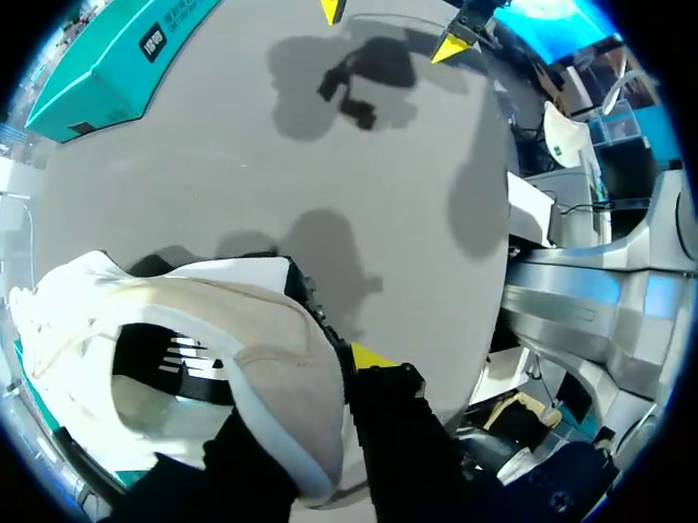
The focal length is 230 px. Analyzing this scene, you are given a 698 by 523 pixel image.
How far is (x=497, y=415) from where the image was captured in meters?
0.99

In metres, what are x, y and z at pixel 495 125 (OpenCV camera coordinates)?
(0.293, -0.256, 0.309)

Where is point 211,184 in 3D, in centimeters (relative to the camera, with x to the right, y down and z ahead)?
(-15.4, -9.0, 23.1)

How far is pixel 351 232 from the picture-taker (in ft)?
0.88

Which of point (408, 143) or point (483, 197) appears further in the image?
point (483, 197)

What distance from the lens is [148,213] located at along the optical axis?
0.701 feet

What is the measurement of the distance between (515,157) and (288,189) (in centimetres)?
187.0

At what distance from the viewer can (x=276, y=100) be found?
0.24m

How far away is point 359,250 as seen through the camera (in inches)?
10.71

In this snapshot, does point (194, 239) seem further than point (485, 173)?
No

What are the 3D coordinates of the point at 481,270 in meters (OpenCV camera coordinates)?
(0.219, 0.016, 0.313)

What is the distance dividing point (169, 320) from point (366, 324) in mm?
240

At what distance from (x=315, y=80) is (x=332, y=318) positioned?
31.9cm

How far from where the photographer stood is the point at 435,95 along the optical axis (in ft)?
0.92

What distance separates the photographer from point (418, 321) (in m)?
0.30

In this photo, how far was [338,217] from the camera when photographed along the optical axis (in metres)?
0.27

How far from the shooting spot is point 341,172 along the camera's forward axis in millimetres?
261

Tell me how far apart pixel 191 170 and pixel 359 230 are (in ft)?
0.73

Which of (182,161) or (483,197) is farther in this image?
(483,197)

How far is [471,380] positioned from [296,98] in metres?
0.53

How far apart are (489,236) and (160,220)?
0.47 m
